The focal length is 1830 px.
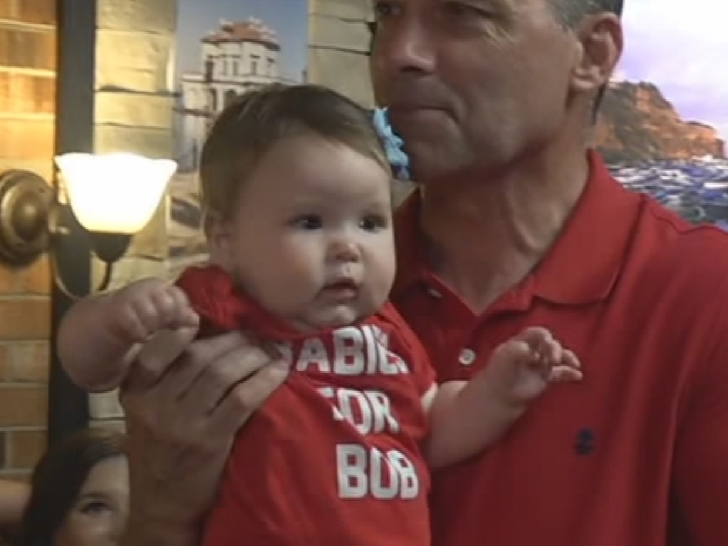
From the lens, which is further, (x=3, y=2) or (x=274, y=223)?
(x=3, y=2)

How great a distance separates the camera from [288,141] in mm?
1569

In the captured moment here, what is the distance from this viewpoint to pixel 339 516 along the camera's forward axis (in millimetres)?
1492

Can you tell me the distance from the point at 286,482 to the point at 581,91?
45 cm

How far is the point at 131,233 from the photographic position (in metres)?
3.65

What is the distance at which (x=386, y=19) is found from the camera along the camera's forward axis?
5.44ft

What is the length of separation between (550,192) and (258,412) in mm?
347

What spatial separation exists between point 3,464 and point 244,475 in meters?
2.32

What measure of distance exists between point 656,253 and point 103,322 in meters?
0.48

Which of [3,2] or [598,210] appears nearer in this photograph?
[598,210]

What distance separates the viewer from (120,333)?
156 centimetres

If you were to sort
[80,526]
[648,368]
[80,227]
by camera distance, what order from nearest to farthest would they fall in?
[648,368], [80,526], [80,227]

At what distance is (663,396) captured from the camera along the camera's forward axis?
1.53 meters

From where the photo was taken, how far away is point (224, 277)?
1618 mm

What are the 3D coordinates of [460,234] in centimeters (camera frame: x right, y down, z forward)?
(9, -4, 170)

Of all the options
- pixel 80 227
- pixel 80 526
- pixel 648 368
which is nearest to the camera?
pixel 648 368

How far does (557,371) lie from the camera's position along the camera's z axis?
1498 millimetres

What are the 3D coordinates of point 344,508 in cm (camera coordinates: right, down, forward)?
(-2, 19, 150)

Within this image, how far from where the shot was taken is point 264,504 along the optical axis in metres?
1.52

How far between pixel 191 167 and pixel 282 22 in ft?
1.30

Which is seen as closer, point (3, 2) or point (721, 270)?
point (721, 270)

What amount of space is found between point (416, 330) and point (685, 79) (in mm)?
2194

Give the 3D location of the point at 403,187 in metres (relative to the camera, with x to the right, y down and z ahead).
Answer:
(0.04, -0.09, 1.89)
